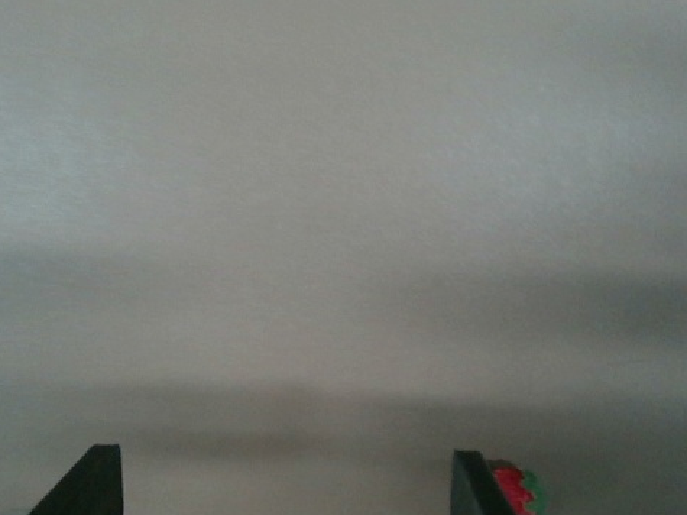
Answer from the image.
The distance from the camera to the spot at pixel (304, 410) comes out to 10.6 inches.
The camera is separated from the berry near (519, 488) by 10.2 inches.
The picture puts the spot at pixel (456, 167) at a depth of 10.5 inches.
The camera is separated from the spot at pixel (308, 70) by 10.2 inches.
Looking through the camera, the spot at pixel (395, 417) is about 10.7 inches away.
Looking through the camera, the spot at pixel (305, 347) is about 10.5 inches away.
